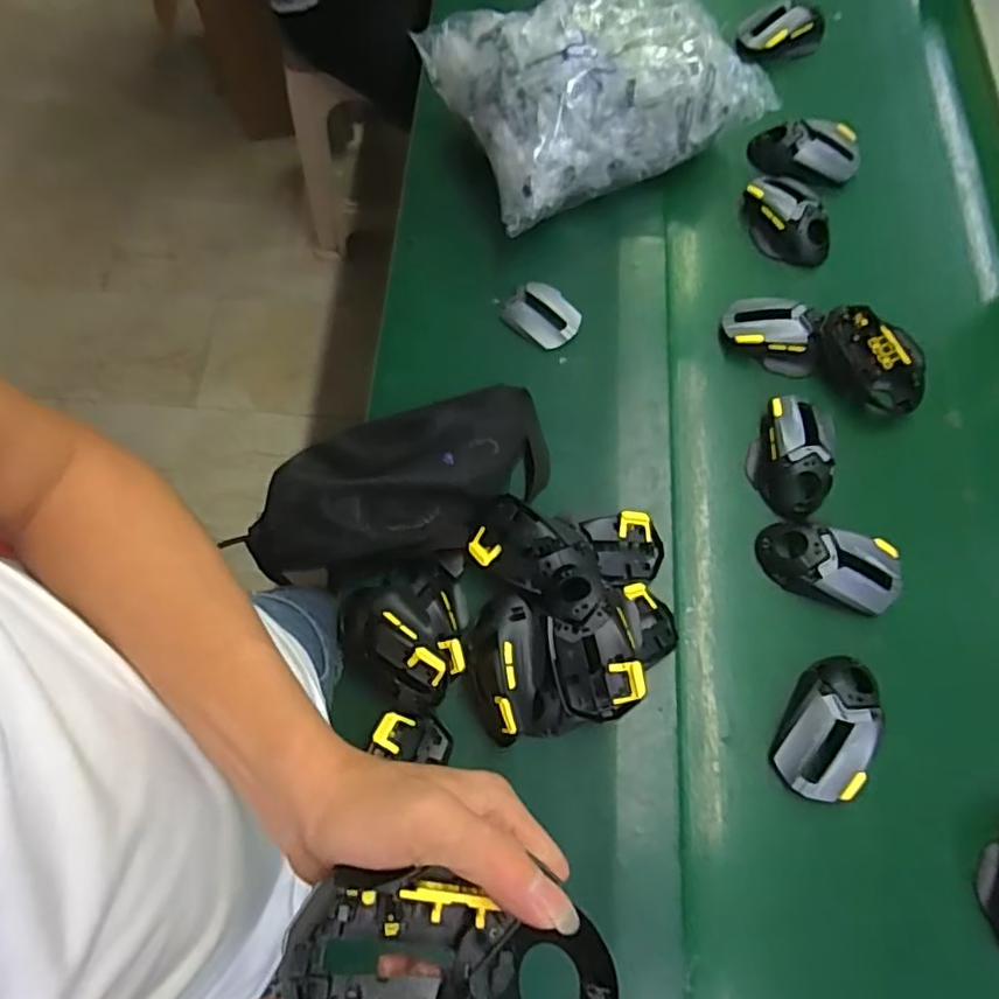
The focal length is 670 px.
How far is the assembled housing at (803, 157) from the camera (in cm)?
75.2
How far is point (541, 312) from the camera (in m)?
0.69
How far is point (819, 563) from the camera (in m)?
0.57
